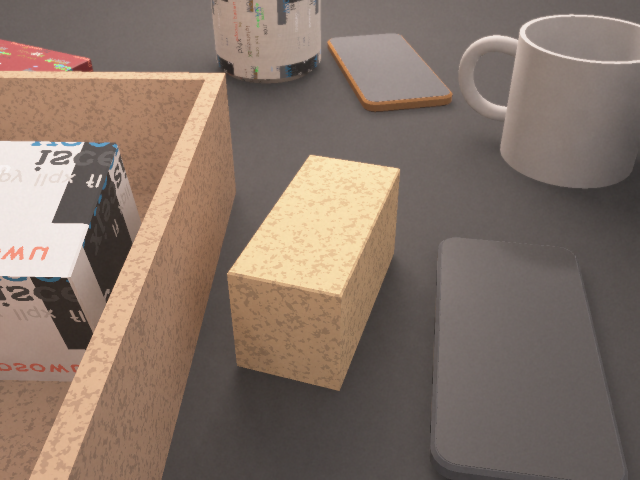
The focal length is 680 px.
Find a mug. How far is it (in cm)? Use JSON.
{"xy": [566, 99], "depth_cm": 38.3}
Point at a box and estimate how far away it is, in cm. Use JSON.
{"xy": [315, 271], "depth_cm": 26.3}
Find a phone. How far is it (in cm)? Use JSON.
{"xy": [387, 73], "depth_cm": 53.6}
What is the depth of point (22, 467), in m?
0.249
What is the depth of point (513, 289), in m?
0.321
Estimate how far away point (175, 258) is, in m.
0.264
